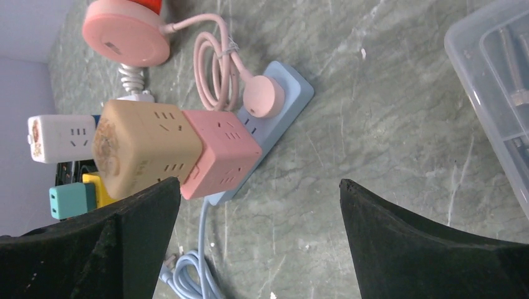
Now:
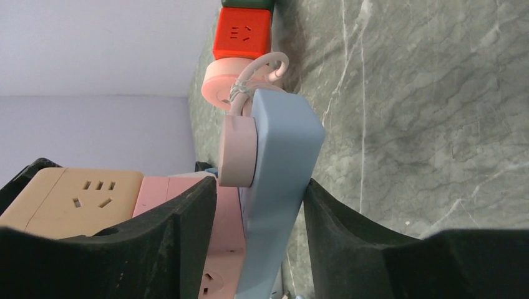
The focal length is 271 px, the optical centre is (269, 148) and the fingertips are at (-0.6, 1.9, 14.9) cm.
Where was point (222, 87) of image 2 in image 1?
[107, 28]
